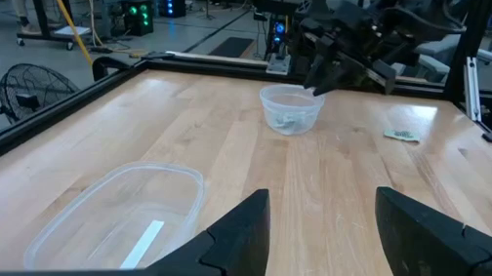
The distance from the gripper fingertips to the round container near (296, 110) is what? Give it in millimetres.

388

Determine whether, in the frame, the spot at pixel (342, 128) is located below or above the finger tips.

above

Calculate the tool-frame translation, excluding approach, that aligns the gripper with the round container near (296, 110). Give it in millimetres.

left by 5 and down by 65

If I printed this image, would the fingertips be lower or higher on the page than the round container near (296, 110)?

lower

